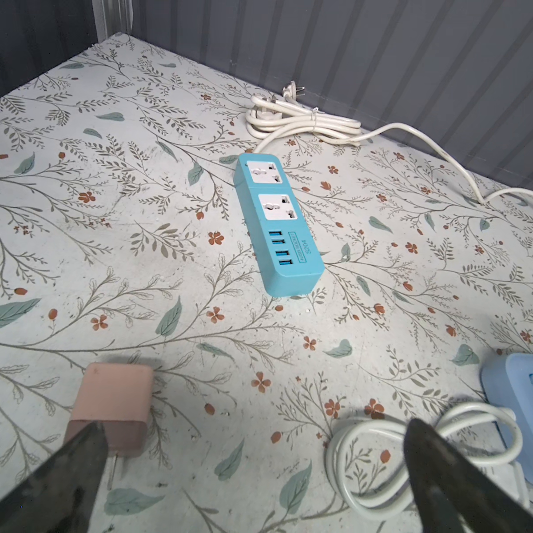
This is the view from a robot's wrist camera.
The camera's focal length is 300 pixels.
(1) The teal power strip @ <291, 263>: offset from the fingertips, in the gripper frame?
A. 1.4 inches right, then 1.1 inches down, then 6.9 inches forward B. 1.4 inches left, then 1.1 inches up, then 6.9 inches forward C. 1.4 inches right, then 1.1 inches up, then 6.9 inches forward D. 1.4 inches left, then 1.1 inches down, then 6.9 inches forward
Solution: A
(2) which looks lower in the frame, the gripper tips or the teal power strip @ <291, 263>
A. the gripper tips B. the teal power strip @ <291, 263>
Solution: A
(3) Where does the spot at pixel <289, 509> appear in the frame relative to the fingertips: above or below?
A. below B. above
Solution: A
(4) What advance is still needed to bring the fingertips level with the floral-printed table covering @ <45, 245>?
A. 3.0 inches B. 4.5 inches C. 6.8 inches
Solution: C
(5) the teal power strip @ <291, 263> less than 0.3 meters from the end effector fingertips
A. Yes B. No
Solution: A
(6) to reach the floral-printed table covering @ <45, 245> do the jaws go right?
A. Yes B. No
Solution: B
